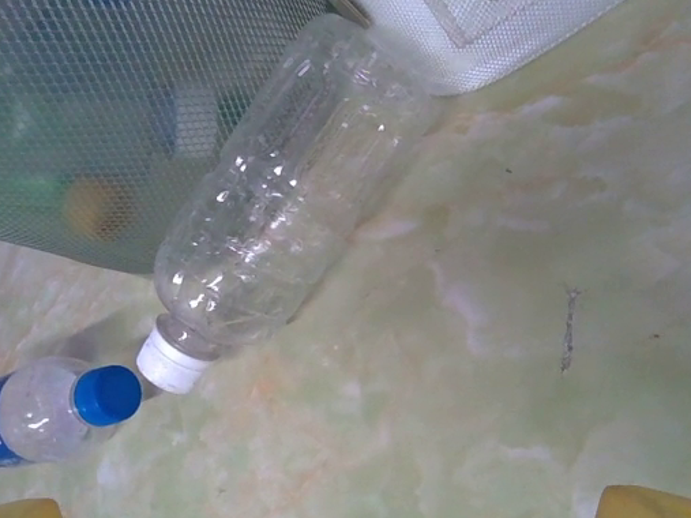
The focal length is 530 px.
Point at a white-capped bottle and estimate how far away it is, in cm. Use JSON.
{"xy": [340, 112], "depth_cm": 18.3}
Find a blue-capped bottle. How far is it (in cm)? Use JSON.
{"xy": [40, 413], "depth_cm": 27.6}
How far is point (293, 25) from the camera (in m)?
0.234
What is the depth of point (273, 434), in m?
0.235
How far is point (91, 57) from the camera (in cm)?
18.0
